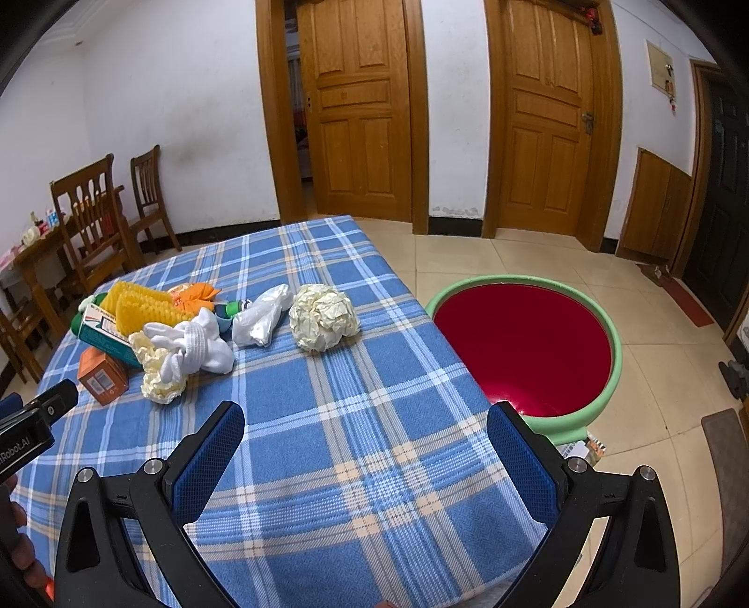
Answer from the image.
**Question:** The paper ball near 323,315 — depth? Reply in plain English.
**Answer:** Looks like 8.6 inches.

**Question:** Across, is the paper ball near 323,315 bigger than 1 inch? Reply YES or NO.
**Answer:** YES

